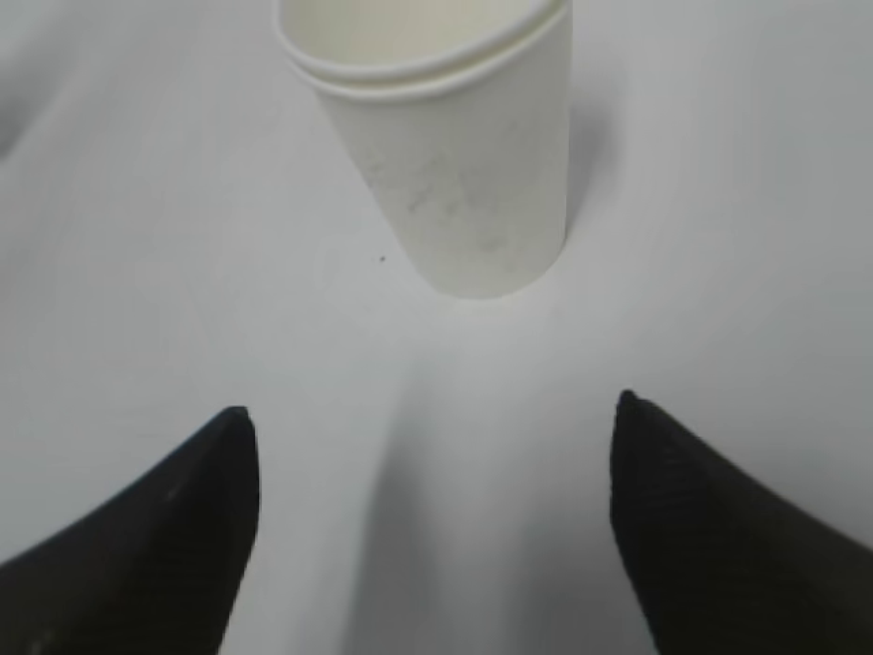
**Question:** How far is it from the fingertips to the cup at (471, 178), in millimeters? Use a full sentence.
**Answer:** The Euclidean distance from the gripper fingertips to the cup at (471, 178) is 68mm.

